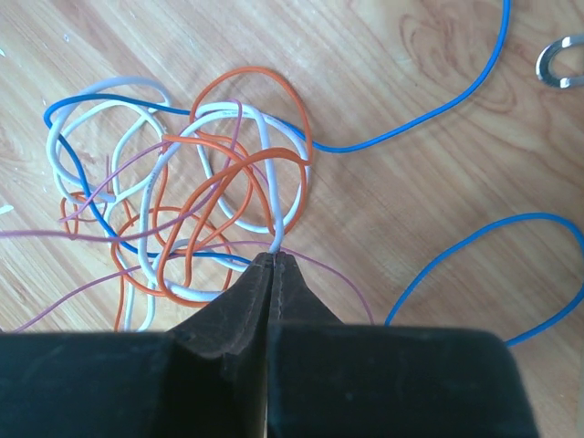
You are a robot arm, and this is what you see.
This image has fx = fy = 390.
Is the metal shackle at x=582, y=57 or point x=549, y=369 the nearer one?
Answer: metal shackle at x=582, y=57
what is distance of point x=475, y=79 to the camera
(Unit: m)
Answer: 0.128
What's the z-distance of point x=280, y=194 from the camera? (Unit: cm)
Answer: 17.0
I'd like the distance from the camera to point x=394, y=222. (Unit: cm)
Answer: 15.4
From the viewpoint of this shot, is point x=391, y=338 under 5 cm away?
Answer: yep
